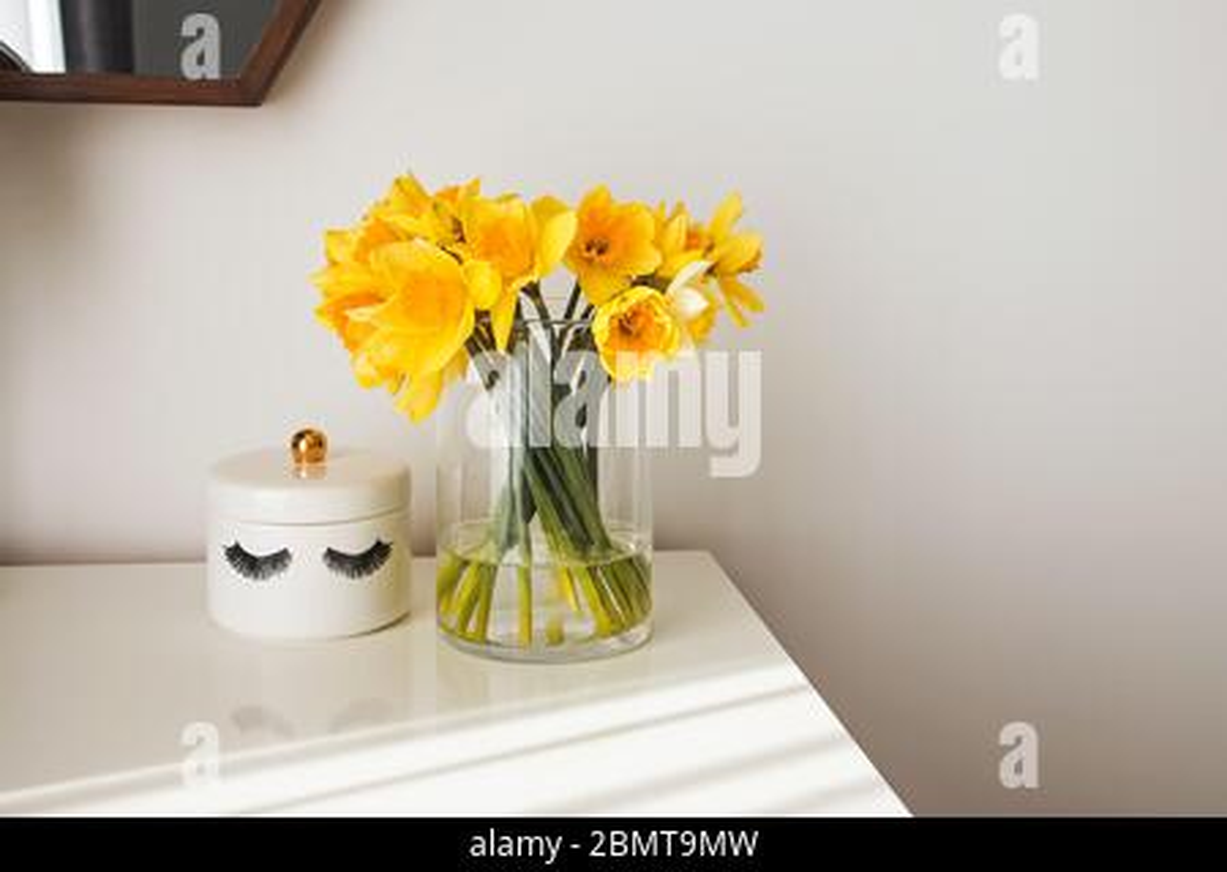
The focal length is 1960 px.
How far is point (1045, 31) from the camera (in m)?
1.361
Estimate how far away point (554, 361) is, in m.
1.117
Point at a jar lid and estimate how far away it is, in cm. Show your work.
Location: (309, 483)
Edges: (211, 486), (407, 483)
Apparent size = √((407 - 211)² + (486 - 483)²) = 196 px
True size ≈ 11.6 cm
Depth = focal length × true size / apparent size = 1960 × 11.6 / 196 = 116.0 cm
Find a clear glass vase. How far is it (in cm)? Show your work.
Location: (541, 505)
Edges: (527, 322), (552, 660)
Apparent size = √((552 - 527)² + (660 - 322)²) = 339 px
True size ≈ 19.6 cm
Depth = focal length × true size / apparent size = 1960 × 19.6 / 339 = 113.3 cm
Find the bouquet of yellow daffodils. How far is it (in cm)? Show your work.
Location: (492, 309)
Edges: (513, 194), (595, 630)
Apparent size = √((595 - 513)² + (630 - 194)²) = 444 px
True size ≈ 24.6 cm
Depth = focal length × true size / apparent size = 1960 × 24.6 / 444 = 108.6 cm
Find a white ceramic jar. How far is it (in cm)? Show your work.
Location: (309, 540)
Edges: (208, 562), (407, 521)
Apparent size = √((407 - 208)² + (562 - 521)²) = 203 px
True size ≈ 11.9 cm
Depth = focal length × true size / apparent size = 1960 × 11.9 / 203 = 114.9 cm
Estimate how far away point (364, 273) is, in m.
1.083
